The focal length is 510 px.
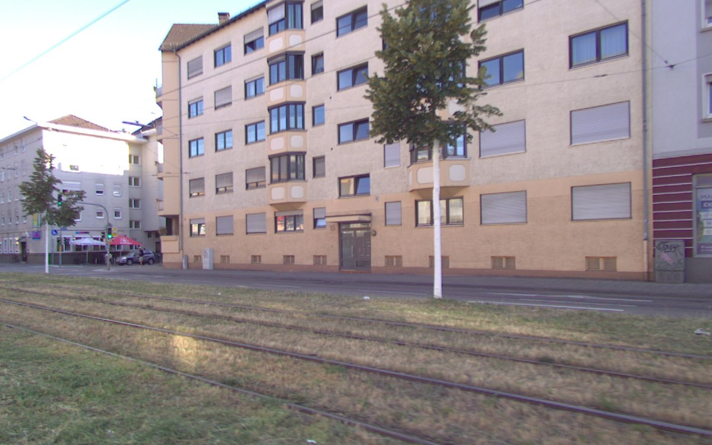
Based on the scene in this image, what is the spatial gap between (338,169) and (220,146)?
460 inches

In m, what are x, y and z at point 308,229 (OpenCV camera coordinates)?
(-2.67, 0.40, 28.07)

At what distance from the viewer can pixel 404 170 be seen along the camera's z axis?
24.2m

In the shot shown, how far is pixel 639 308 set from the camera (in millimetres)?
13368

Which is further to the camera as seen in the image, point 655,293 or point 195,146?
point 195,146

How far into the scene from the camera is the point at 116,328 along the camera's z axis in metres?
9.69

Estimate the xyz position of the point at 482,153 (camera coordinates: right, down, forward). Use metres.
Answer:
(5.26, -2.81, 21.74)

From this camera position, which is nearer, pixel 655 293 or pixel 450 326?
pixel 450 326

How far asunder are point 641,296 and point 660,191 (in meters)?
4.05

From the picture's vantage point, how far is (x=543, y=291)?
58.7 feet

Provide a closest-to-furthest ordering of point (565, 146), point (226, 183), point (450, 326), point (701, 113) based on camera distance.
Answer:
1. point (450, 326)
2. point (701, 113)
3. point (565, 146)
4. point (226, 183)

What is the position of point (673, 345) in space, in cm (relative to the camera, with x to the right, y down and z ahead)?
(451, 171, 748)

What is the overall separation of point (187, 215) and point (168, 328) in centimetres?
2758

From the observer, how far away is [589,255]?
1895 centimetres

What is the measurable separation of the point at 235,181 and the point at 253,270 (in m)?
5.84

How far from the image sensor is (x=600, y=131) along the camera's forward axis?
19.0 m

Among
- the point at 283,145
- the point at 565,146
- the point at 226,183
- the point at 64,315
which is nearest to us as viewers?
the point at 64,315

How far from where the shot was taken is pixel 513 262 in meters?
20.8

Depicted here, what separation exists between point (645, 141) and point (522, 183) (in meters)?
4.32

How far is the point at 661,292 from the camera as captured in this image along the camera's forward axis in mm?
16303

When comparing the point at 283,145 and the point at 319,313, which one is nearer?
the point at 319,313

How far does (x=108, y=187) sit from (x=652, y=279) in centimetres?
5772

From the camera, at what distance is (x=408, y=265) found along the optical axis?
23863mm
